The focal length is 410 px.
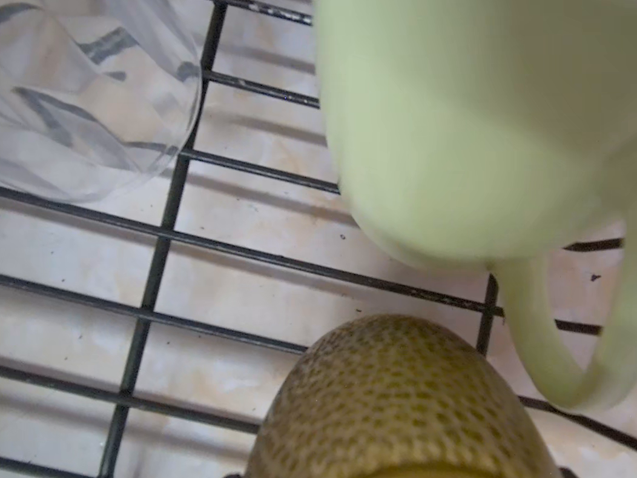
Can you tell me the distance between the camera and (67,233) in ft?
0.558

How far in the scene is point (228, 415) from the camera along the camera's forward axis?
0.504ft

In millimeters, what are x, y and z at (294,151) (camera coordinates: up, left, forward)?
(31, 7, 163)

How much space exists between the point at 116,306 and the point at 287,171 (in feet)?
0.252

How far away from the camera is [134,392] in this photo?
0.522ft

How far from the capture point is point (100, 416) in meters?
0.160

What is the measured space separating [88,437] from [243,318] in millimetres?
68

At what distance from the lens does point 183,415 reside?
0.154 meters

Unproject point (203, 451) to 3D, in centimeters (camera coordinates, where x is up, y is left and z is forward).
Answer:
(-7.3, 4.0, 15.4)

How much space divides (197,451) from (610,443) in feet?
0.509

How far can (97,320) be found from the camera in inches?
6.46

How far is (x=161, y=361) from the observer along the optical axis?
159 mm

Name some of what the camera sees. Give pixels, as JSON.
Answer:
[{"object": "amber tumbler", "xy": [393, 410]}]

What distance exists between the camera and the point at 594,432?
13.4 cm

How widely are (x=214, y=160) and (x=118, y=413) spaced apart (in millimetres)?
93
